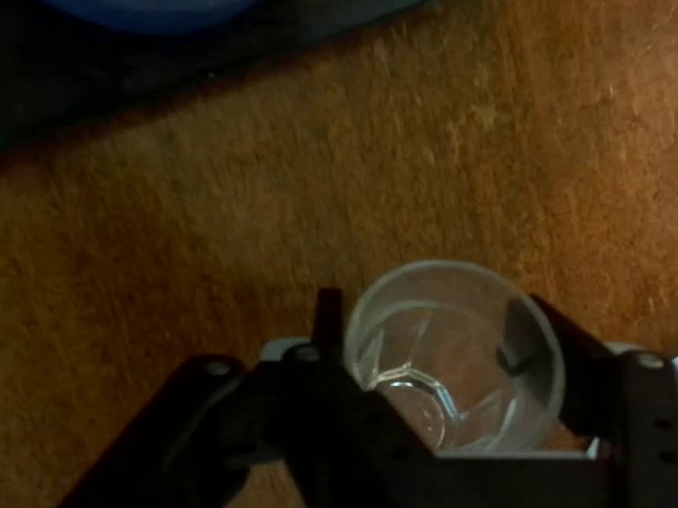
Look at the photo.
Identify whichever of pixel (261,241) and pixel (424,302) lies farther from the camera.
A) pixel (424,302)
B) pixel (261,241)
B
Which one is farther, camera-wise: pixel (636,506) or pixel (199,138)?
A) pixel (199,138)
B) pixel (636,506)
A
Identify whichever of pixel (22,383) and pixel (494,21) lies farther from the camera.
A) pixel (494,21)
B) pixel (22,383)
A
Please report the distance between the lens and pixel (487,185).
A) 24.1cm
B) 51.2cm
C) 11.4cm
A
